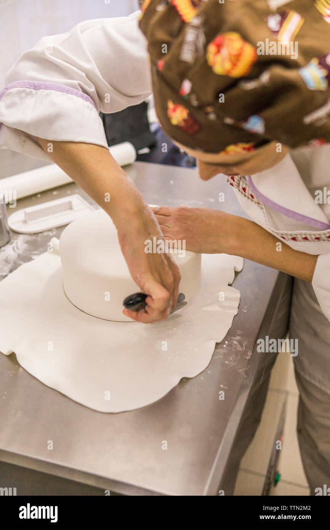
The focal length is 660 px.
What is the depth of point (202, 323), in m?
1.188
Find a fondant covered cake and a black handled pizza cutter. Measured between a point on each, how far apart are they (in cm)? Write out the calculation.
Fondant covered cake: pixel (108, 267), depth ≈ 114.2 cm
Black handled pizza cutter: pixel (142, 303), depth ≈ 109.7 cm
Gap in the image plane ≈ 8.4 cm
Depth gap = 114.2 − 109.7 = 4.5 cm
Total distance = √(gap in the image plane² + depth gap²) = √(8.4² + 4.5²) = 9.5 cm
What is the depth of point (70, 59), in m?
1.147
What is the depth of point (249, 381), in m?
1.099
